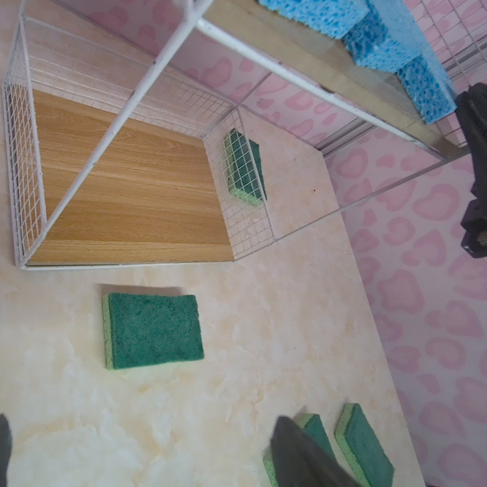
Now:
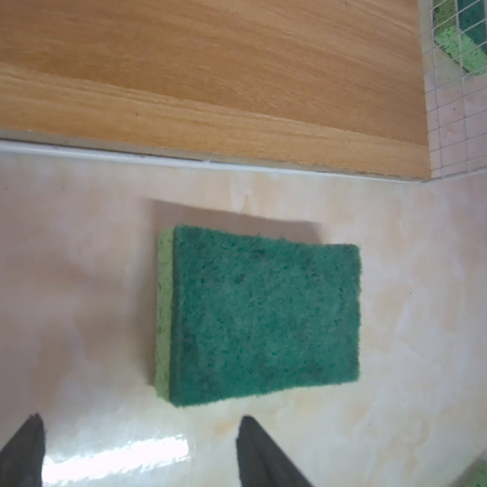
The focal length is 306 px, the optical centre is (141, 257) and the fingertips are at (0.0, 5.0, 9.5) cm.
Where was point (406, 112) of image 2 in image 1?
[214, 231]
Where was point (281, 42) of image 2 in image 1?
[148, 210]
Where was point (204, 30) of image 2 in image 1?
[113, 212]
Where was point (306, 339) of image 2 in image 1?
[174, 339]
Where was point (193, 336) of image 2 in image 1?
[121, 338]
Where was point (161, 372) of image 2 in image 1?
[108, 358]
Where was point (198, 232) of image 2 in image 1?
[119, 295]
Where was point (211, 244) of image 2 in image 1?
[124, 299]
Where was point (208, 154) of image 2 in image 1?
[120, 262]
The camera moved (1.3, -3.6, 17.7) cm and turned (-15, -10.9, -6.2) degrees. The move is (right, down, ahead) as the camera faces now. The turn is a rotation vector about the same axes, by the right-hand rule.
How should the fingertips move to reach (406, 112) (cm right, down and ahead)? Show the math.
In image 1: (214, 231)
Lens distortion: small
Corrected for the turn = (214, 231) rotated by (15, 10.9, 6.2) degrees = (293, 154)
Parallax in x = 293 - 406 = -113 px
Pixels from centre = 293 - 141 = 152 px
Depth = (focal length * move right - pixels from centre * move ahead) / parallax = (306 * 1.3 - 152 * 17.7) / (-113) = (397.8 - 2690.4) / (-113) = -2292.6 / (-113) = 20.3 cm
Right of the camera: about 17.6 cm
Down from the camera: about -9.0 cm
From the fingertips = (right, down, depth) - fingertips = (17.6, -9.0, 20.3) - (0.0, 5.0, 9.5) = (17.6, -14.0, 10.8) cm
Between the fingers? no
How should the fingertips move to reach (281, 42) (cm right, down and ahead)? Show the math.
In image 1: (148, 210)
Lens distortion: small, but non-square pixels can throw off triangulation
Depth by eye: about 16.2 cm
Right of the camera: about 7.5 cm
Down from the camera: about -10.7 cm
From the fingertips = (right, down, depth) - fingertips = (7.5, -10.7, 16.2) - (0.0, 5.0, 9.5) = (7.5, -15.7, 6.7) cm
Between the fingers? no
